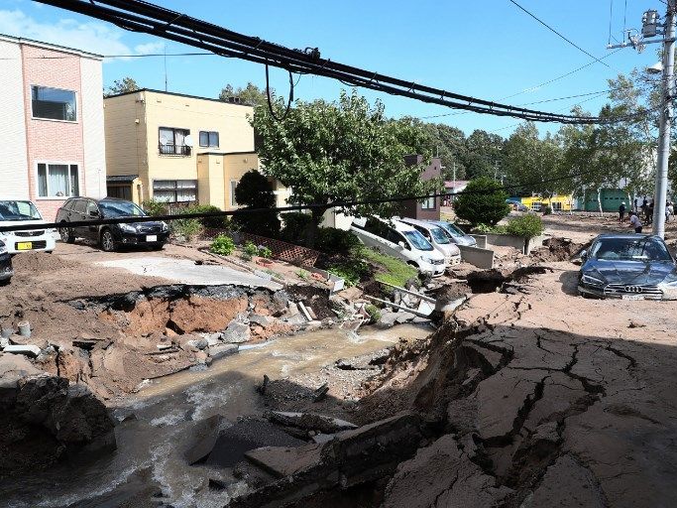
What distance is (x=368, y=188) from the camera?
18.4 meters

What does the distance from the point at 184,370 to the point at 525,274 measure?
28.6ft

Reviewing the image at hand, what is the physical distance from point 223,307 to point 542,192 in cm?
4260

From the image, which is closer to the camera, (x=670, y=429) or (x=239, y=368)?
(x=670, y=429)

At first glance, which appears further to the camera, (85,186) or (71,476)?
(85,186)

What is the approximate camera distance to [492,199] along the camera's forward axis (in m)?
29.6

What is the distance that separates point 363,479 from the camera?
16.7 feet

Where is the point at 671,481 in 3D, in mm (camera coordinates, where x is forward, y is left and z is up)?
(3727, -2269, -1550)

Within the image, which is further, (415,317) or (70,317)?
(415,317)

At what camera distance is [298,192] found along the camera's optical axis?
59.6ft

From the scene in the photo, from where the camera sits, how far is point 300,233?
818 inches

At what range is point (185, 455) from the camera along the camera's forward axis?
25.8 feet

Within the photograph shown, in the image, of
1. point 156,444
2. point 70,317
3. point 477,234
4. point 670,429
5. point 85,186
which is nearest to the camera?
point 670,429

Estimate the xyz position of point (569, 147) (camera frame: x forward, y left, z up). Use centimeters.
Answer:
(4546, -1914, 883)

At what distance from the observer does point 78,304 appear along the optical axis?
11981mm

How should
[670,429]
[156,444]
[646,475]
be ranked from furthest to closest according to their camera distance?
1. [156,444]
2. [670,429]
3. [646,475]

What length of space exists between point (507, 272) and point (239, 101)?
61.8ft

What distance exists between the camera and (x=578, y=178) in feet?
137

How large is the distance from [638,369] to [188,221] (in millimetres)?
17232

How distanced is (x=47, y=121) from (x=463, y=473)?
21.8 metres

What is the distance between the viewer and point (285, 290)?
620 inches

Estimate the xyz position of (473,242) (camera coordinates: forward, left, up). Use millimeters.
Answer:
(24961, -6116, 518)

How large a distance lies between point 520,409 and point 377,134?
14138 millimetres
